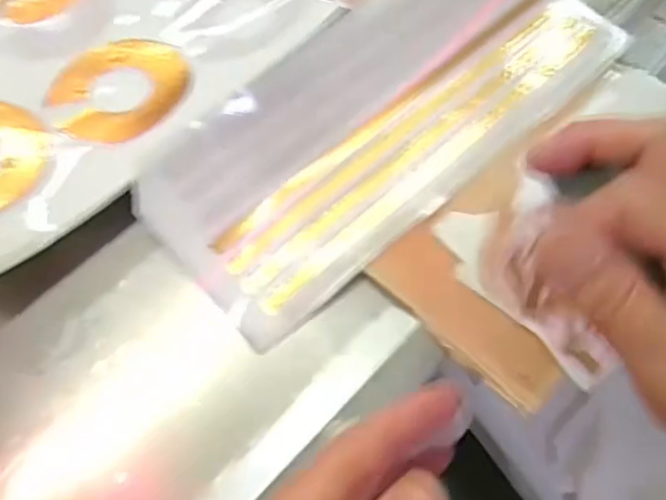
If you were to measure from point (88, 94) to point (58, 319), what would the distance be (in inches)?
5.88

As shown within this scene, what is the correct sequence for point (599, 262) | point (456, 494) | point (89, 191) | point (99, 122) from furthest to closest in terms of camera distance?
point (456, 494), point (99, 122), point (89, 191), point (599, 262)

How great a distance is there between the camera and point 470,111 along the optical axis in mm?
382

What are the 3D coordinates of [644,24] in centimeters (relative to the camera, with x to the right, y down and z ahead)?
(21.9, -15.9, 41.4)

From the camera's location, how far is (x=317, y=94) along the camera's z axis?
0.38 m

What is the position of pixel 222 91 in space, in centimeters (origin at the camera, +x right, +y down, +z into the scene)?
(-7.0, -9.9, 37.7)

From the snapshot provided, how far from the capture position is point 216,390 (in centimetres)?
33.6

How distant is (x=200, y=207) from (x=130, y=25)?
0.511 ft

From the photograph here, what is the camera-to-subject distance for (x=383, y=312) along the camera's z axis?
34.6 centimetres

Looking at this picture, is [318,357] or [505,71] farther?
[505,71]

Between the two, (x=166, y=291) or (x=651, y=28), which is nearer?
(x=166, y=291)

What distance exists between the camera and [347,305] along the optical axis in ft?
1.14

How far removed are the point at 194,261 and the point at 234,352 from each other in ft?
0.19

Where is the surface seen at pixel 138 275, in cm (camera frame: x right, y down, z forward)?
(-11.2, 1.5, 34.9)

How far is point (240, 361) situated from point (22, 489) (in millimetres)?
126

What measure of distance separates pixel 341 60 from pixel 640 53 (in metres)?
0.21

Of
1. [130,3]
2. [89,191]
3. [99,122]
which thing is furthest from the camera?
[130,3]

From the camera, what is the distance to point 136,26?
416 millimetres

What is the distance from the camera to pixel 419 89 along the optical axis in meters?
0.39

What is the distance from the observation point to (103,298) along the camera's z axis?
1.140ft

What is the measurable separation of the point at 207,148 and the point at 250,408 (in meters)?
0.16

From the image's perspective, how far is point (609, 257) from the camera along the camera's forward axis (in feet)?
0.59

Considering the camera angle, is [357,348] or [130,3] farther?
[130,3]
